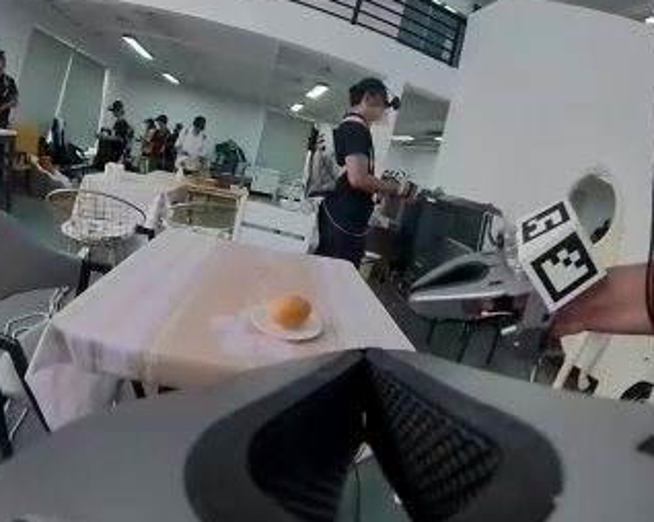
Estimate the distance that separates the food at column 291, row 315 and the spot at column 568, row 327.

about 0.5 metres

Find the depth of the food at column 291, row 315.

about 0.7 metres

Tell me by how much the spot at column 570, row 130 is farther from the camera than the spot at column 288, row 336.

about 1.4 metres

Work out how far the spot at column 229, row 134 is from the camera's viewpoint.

about 6.9 metres

